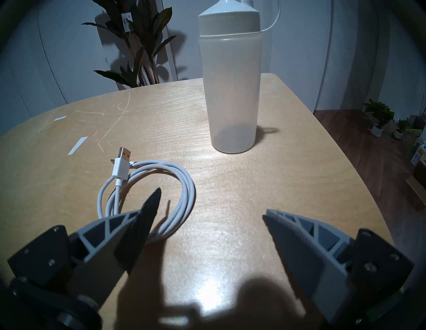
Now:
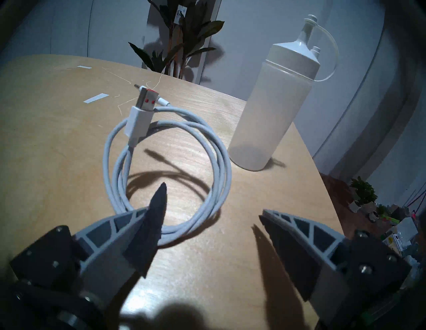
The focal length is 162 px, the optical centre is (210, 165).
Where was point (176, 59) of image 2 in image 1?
[144, 63]
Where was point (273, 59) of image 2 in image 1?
[204, 32]
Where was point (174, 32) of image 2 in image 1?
[130, 40]
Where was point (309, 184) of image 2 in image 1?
[310, 140]
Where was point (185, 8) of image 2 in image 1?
[129, 13]
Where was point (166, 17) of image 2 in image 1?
[117, 31]
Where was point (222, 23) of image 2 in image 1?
[170, 9]
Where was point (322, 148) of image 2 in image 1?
[324, 84]
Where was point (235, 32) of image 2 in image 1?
[187, 10]
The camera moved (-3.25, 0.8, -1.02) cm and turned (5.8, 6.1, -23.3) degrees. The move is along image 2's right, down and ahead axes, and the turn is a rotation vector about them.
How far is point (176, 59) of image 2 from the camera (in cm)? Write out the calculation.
Match in image 1: (144, 63)
Lens distortion: too large to triangulate
Depth by eye ≈ 114.6 cm
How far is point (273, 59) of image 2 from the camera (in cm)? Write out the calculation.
Match in image 1: (204, 32)
Lens distortion: too large to triangulate
Depth by eye ≈ 12.6 cm
